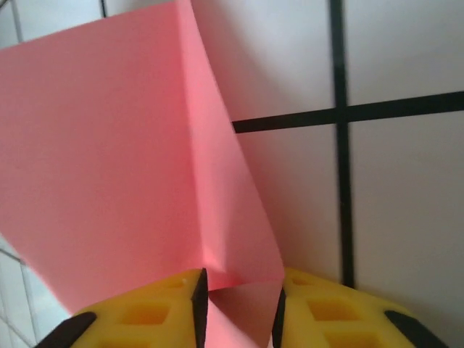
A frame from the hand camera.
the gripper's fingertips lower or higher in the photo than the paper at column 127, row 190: lower
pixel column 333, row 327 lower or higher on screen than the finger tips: lower
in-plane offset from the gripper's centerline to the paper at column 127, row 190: 41 mm to the left, then 21 mm up
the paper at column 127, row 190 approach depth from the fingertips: 25 mm
